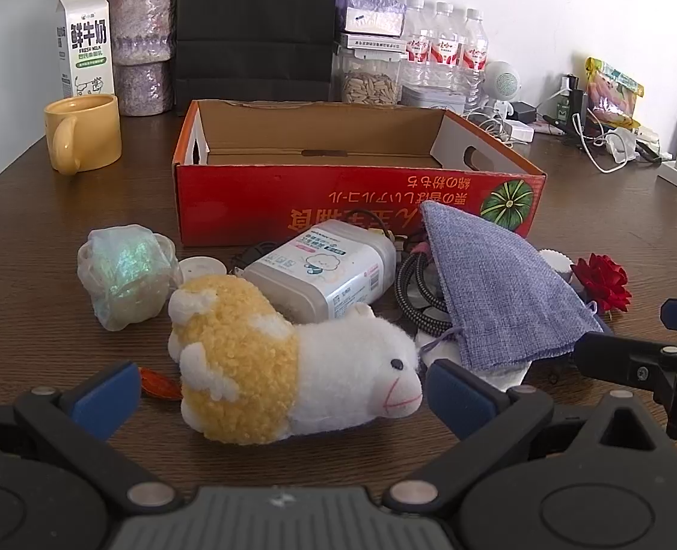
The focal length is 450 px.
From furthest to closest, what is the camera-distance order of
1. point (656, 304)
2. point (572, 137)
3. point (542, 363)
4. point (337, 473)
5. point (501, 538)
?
1. point (572, 137)
2. point (656, 304)
3. point (542, 363)
4. point (337, 473)
5. point (501, 538)

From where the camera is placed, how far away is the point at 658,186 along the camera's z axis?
687 mm

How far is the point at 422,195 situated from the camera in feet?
1.19

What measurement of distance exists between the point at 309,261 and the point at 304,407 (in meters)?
0.10

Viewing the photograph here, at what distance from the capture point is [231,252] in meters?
0.35

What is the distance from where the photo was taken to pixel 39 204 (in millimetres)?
386

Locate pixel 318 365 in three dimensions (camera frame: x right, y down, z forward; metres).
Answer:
(-0.008, 0.040, 0.196)

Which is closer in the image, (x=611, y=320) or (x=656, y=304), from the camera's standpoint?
(x=611, y=320)

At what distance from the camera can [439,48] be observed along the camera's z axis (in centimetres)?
74.9

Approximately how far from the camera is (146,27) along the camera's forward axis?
0.58 m

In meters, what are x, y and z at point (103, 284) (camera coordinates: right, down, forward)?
(-0.134, 0.007, 0.232)

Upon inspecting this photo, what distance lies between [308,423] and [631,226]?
51.9 centimetres

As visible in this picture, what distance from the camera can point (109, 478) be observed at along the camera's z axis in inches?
2.35

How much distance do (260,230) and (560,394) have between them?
0.25 meters

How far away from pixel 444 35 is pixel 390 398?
2.519 feet

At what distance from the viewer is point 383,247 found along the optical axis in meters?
0.29

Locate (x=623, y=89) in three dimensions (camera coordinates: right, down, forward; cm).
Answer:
(71.2, -43.2, 86.8)

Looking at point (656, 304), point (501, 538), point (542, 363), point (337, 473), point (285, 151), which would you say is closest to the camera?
point (501, 538)

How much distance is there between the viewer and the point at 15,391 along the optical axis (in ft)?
0.67

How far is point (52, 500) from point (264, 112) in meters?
0.52

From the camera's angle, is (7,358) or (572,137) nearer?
(7,358)

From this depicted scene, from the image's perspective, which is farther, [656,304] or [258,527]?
[656,304]

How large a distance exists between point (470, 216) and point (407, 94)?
48.5 centimetres
